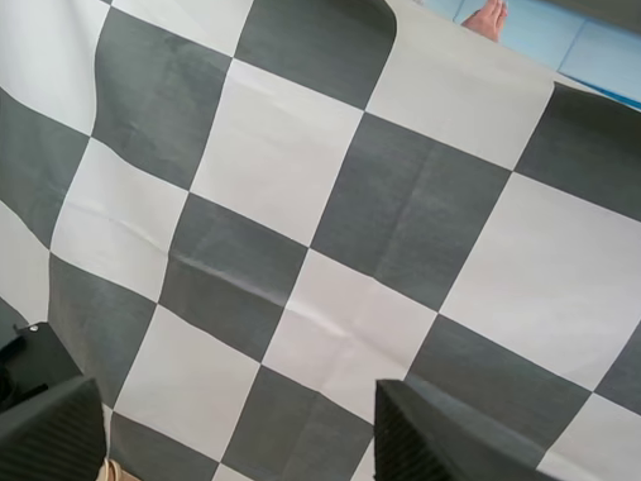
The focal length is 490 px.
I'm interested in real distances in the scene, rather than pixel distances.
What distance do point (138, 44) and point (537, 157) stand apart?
443mm

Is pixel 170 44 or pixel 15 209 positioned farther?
pixel 15 209

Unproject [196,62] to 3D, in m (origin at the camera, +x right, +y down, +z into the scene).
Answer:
(-0.138, -0.198, 0.547)

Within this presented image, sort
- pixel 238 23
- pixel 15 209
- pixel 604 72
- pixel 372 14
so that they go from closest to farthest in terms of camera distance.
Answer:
pixel 372 14 < pixel 238 23 < pixel 15 209 < pixel 604 72

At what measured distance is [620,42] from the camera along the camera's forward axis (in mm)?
4153

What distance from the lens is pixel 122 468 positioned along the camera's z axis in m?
0.64

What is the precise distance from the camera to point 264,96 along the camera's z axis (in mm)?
535

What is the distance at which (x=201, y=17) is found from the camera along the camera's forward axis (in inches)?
21.16

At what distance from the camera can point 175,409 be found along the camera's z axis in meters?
0.62

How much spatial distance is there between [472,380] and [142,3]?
0.55 meters

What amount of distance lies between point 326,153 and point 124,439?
464 millimetres

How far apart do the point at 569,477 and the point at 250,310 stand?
378mm

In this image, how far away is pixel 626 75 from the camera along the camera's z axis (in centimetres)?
417.7

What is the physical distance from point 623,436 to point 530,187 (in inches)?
9.81

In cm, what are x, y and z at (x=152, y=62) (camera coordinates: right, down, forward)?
(-19.2, -20.2, 55.7)

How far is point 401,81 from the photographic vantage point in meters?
0.50

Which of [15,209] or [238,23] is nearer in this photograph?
[238,23]

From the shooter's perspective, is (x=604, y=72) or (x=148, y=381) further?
(x=604, y=72)

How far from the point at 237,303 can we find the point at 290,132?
0.21 m

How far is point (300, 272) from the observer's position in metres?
0.56

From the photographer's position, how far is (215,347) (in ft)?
1.97

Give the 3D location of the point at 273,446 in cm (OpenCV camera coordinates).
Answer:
(-5.9, 25.8, 60.0)

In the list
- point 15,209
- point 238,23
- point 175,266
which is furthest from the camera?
point 15,209
